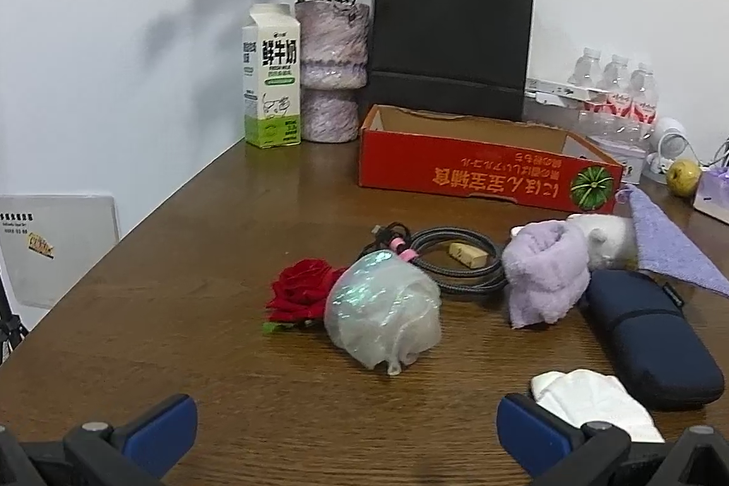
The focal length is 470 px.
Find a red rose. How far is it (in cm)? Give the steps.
Pixel: (302, 289)
Opposite edges: (287, 322), (317, 259)
Apparent size = √((317 - 287)² + (322 - 259)²) = 70 px
True size ≈ 4.4 cm
Depth = focal length · true size / apparent size = 470 · 4.4 / 70 = 29.5 cm
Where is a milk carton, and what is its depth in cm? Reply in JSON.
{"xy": [271, 41], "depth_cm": 63.5}
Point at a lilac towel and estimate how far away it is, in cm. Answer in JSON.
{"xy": [547, 255], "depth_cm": 28.6}
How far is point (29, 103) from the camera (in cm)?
85.0
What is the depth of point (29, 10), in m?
0.742
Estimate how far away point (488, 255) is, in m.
0.383
